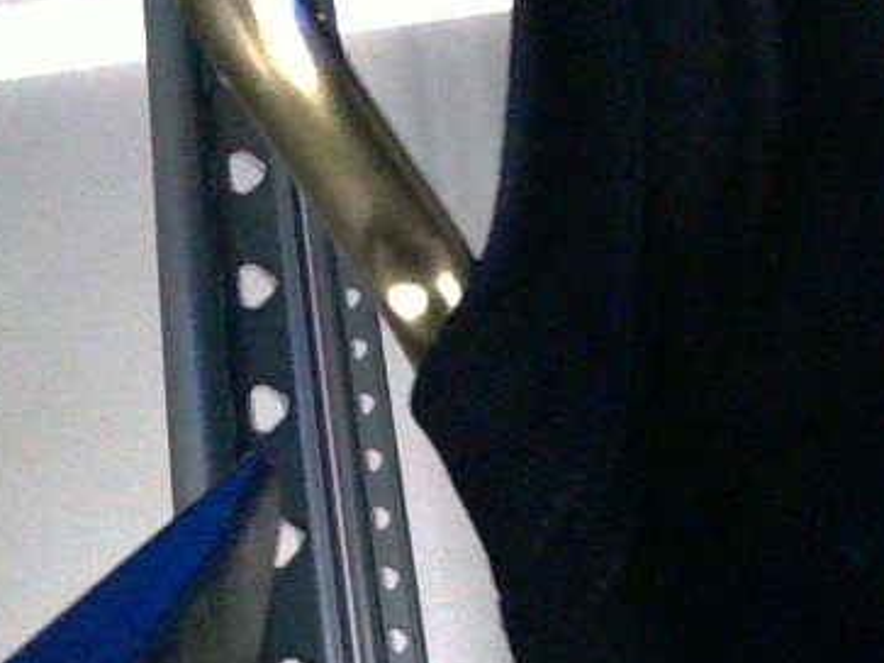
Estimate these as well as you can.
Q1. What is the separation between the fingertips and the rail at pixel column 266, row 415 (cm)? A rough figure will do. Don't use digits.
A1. Thirty-two centimetres.

